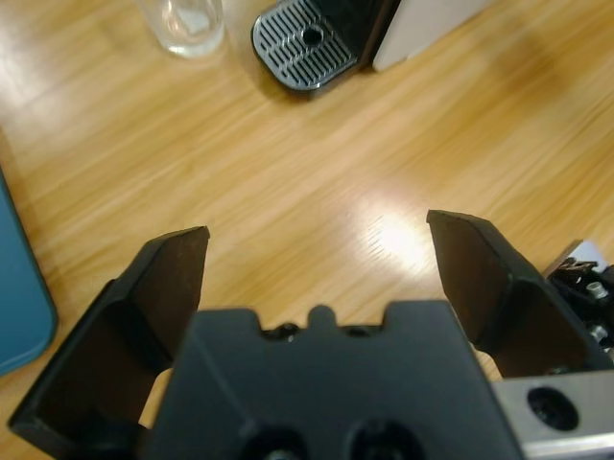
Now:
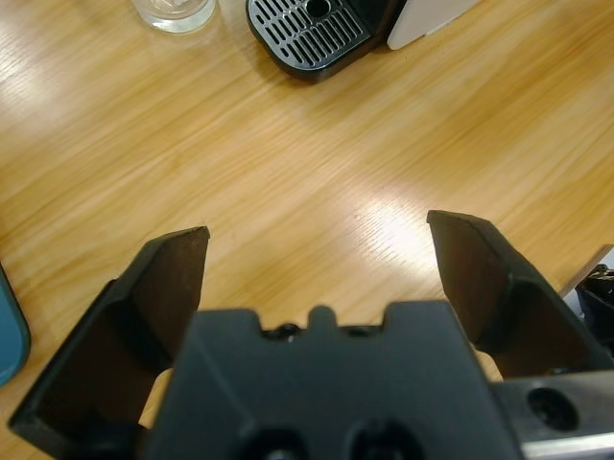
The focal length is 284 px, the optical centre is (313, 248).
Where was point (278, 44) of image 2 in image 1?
[278, 67]
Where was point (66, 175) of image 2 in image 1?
[94, 178]
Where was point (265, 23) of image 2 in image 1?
[267, 50]
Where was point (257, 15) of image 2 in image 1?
[261, 43]
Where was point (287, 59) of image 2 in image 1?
[286, 80]
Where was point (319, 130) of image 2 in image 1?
[314, 140]
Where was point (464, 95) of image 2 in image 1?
[441, 109]
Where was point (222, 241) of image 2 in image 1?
[228, 235]
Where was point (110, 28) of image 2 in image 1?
[134, 52]
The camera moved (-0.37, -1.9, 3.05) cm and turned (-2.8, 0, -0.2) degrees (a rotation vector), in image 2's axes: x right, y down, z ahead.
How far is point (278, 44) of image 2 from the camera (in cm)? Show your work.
Match in image 1: (278, 67)
Lens distortion: small
Without the rotation = (278, 67) rotated by (2.8, 0, 0.2) degrees = (278, 47)
Parallax in y = 47 - 44 = 3 px, too small to triangulate
Estimated depth: about 21.3 cm
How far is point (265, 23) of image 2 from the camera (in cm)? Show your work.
Match in image 1: (267, 50)
Lens distortion: small
Without the rotation = (267, 50) rotated by (2.8, 0, 0.2) degrees = (266, 28)
Parallax in y = 28 - 23 = 5 px, too small to triangulate
Estimated depth: about 21.2 cm
